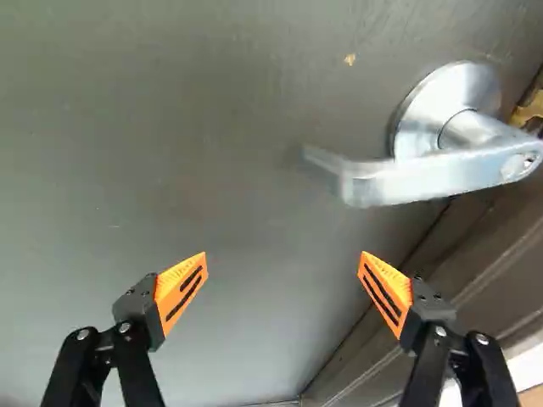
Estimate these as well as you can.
Prompt: From this vantage point, how far off is the spot at pixel [157, 368]?
Options: 0.492m | 0.282m
Response: 0.282m

Prompt: Give me the depth of the spot at pixel [91, 350].
Options: 0.176m | 0.326m | 0.096m | 0.602m
Response: 0.096m

Prompt: How much distance lies between the spot at pixel [77, 151] and the spot at pixel [157, 368], point to point?
Options: 0.308m | 0.460m
Response: 0.308m

Prompt: Find the distance between the spot at pixel [66, 264] and the camera.
Options: 0.162m | 0.292m
Response: 0.162m

